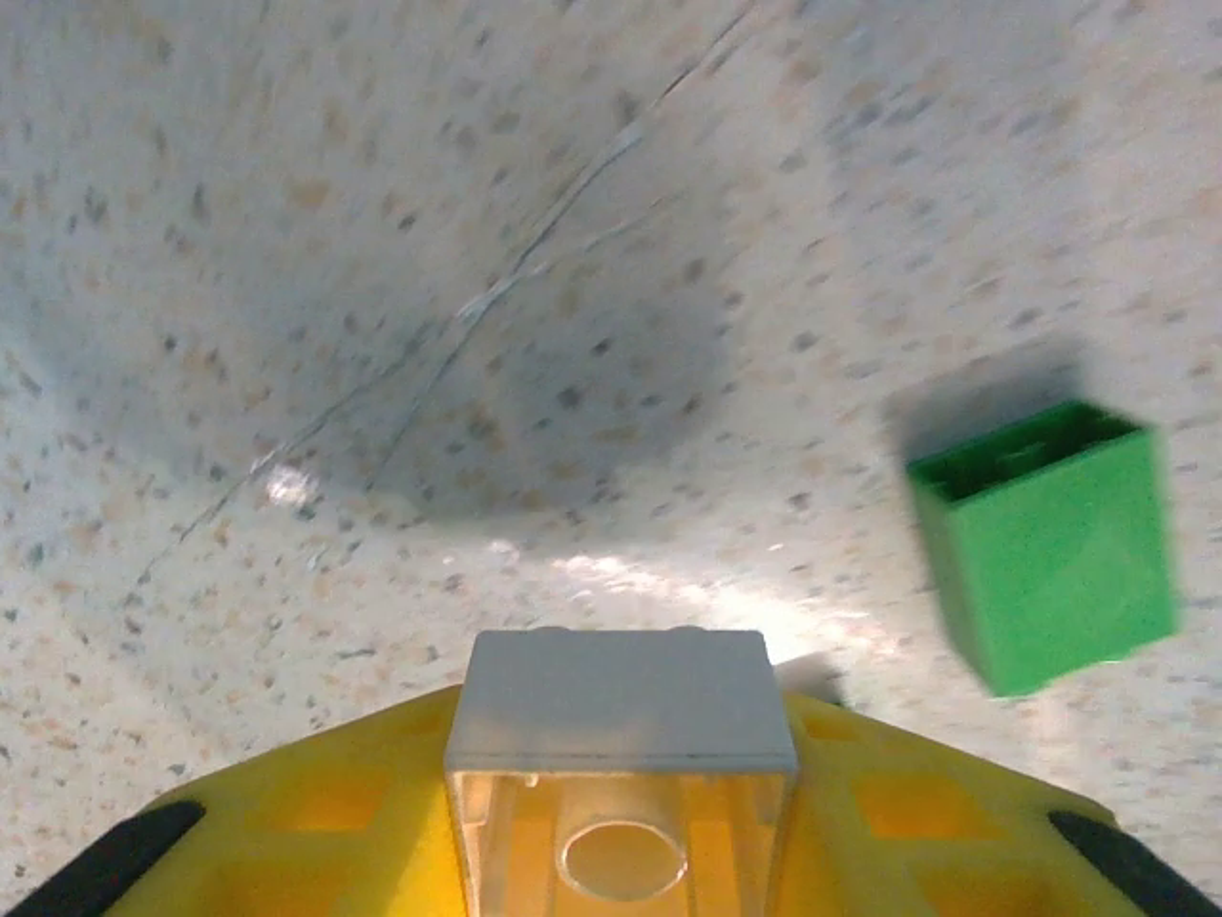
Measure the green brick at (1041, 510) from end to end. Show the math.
True span ≈ 4.1 cm
Edge pixels: (1009, 424), (1099, 661)
Span in the image = √((1099 - 1009)² + (661 - 424)²) = 254 px
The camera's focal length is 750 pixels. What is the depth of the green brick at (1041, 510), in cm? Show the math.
Distance = focal length × true span / span in the image = 750 × 4.1 / 254 = 12.1 cm
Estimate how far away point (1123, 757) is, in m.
0.147
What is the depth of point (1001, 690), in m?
0.120
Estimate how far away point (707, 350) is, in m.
0.111
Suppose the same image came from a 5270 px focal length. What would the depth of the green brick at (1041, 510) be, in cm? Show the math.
Distance = focal length × true span / span in the image = 5270 × 4.1 / 254 = 85.1 cm
